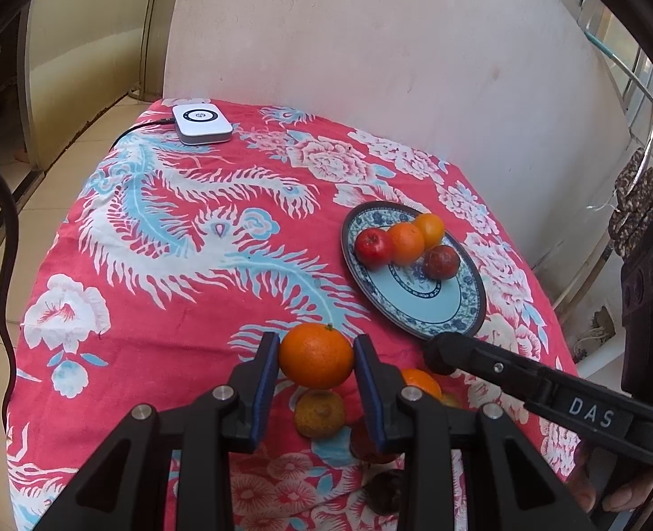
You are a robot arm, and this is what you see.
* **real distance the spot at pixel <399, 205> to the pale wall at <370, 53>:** 25.5 centimetres.
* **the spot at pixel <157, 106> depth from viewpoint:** 28.6 centimetres.
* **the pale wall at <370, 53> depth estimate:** 31.3 centimetres.
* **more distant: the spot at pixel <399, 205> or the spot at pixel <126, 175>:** The spot at pixel <399, 205>.
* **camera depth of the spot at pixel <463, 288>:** 23.7 centimetres.
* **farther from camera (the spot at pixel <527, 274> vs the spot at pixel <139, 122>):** The spot at pixel <527, 274>.
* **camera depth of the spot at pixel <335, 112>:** 38.8 centimetres.
